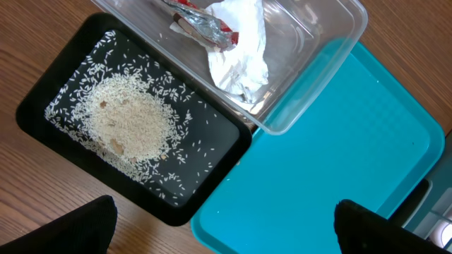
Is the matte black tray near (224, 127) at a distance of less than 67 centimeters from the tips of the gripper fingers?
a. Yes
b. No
a
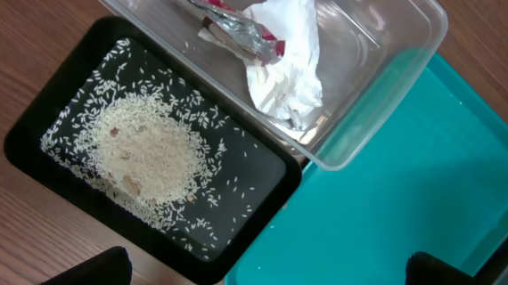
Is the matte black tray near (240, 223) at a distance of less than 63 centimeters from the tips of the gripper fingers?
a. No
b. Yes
b
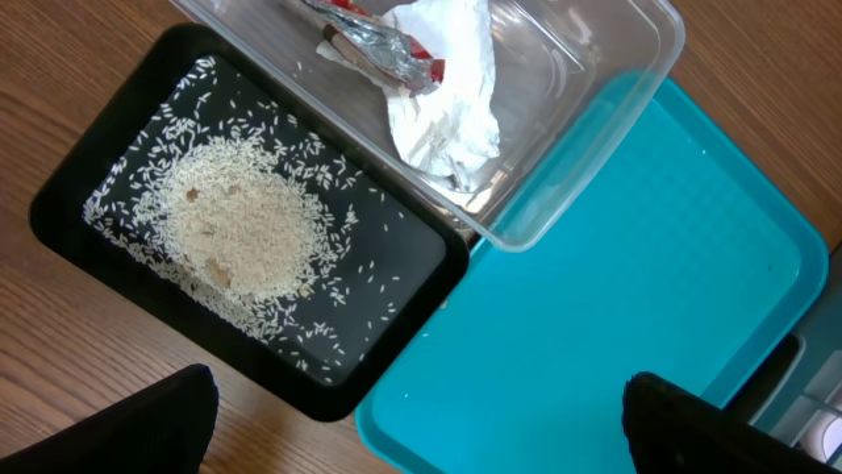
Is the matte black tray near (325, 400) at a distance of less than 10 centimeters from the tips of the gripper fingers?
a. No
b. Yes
a
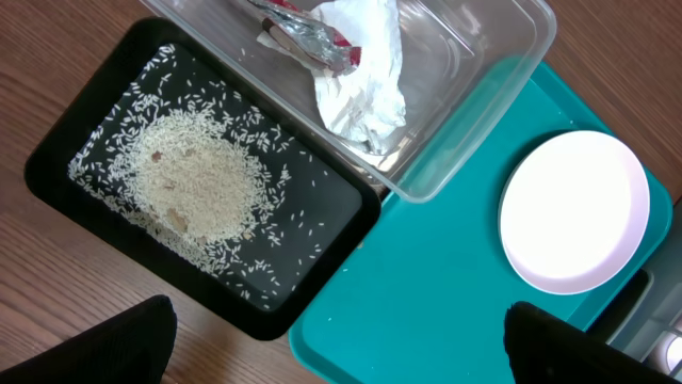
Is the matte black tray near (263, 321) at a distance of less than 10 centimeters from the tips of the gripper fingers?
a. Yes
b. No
b
